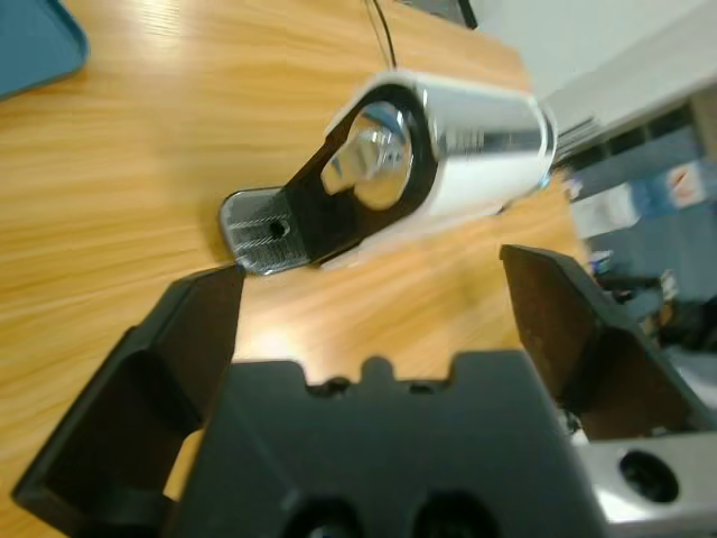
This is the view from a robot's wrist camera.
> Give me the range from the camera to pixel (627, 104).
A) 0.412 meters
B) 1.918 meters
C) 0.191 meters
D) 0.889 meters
B
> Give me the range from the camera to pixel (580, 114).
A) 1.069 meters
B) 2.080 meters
B
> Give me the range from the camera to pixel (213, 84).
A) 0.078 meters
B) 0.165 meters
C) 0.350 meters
C
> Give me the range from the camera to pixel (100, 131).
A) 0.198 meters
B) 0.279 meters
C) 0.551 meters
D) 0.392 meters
B
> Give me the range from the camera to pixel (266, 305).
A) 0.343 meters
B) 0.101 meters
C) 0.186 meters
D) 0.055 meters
A
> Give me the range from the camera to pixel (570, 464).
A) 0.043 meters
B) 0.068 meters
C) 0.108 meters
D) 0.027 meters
A
